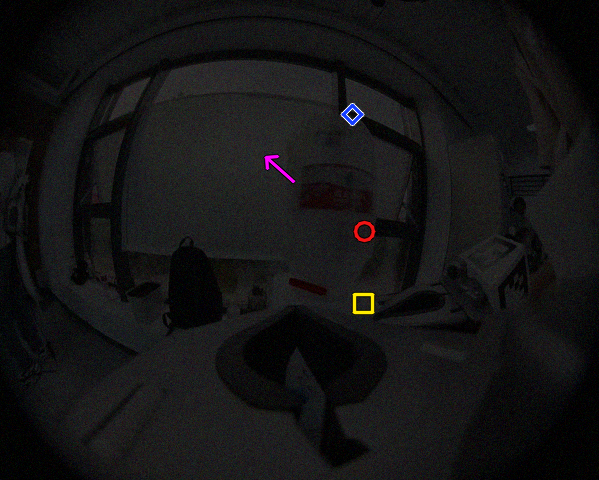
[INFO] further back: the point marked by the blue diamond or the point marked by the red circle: The point marked by the blue diamond
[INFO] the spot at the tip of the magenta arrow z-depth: 33.8 inches
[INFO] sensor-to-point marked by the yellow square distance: 13.7 inches
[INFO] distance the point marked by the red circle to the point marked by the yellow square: 7.9 inches
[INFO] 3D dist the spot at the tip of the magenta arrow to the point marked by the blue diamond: 29.3 inches
